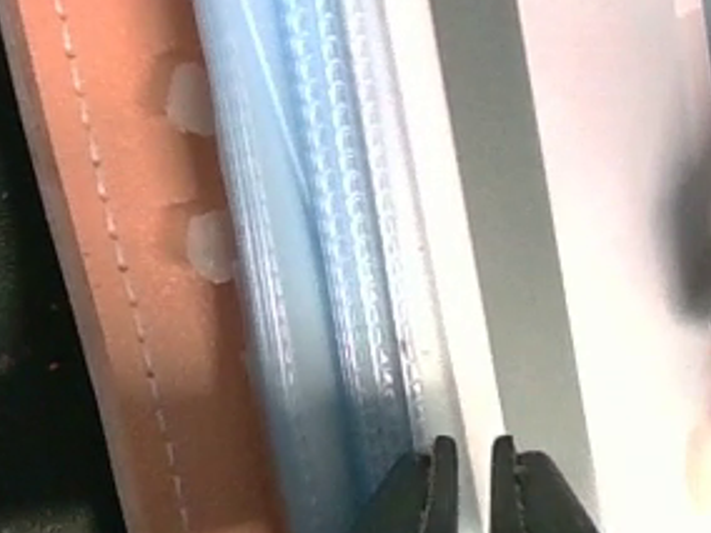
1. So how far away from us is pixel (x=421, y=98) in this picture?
Approximately 3.6in.
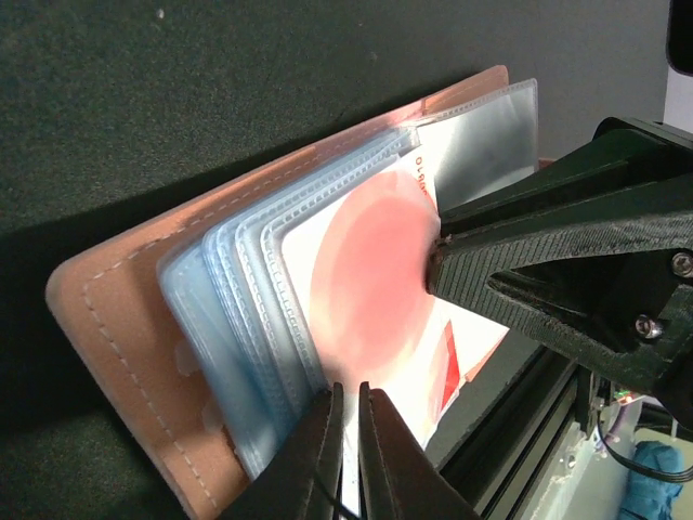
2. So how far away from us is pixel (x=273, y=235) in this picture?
Approximately 3.1in.
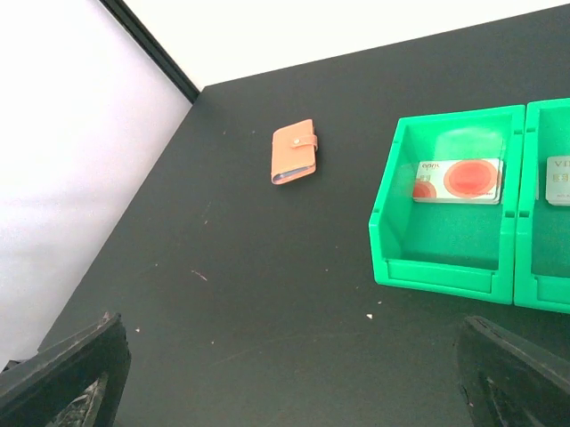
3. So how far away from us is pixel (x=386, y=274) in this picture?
Approximately 13.6in.
